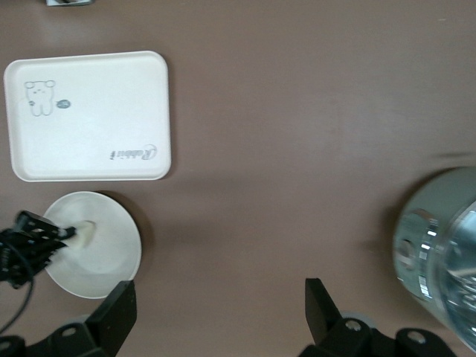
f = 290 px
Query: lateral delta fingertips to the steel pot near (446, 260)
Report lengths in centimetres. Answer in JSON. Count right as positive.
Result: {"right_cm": 26.7}
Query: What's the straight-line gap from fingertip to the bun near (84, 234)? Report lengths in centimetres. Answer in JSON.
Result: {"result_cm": 42.8}
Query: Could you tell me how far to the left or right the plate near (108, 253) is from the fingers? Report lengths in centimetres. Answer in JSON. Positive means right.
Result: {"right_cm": -23.2}
